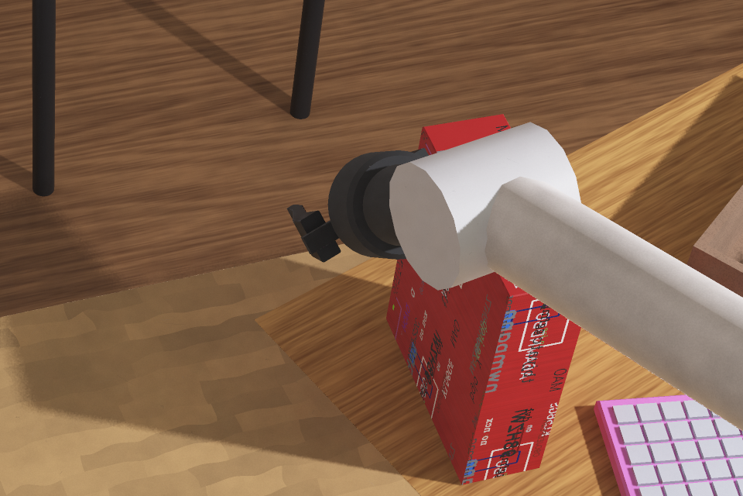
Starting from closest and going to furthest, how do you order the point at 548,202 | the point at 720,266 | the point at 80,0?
the point at 548,202 → the point at 720,266 → the point at 80,0

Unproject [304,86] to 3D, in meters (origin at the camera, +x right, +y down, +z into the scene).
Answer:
(-0.091, -0.218, 2.748)

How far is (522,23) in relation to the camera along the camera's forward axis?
9.801ft

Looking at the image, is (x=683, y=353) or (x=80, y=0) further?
(x=80, y=0)

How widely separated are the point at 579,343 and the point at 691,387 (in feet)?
2.292

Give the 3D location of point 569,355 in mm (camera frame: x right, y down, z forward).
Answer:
(138, 75, 1413)

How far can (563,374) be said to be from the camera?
4.687 feet

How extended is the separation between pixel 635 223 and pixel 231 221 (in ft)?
3.380

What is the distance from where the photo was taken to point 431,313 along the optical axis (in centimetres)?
149.0

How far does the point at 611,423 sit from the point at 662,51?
1.532 m

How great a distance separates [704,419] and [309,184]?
1.236 metres

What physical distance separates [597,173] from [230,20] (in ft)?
4.175

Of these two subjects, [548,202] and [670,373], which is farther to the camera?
[548,202]

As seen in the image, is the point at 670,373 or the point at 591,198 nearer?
the point at 670,373

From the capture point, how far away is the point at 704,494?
1491 millimetres

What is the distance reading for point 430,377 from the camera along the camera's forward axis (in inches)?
59.66

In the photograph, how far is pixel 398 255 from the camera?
1.149 meters

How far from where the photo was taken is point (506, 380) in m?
1.410

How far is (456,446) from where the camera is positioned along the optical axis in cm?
148.7

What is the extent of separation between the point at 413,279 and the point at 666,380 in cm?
60.6

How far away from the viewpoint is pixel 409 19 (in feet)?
9.721

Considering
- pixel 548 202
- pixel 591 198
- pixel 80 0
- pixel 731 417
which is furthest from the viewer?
pixel 80 0

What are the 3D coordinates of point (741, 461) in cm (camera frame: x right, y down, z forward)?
(27.6, 15.9, 151.6)
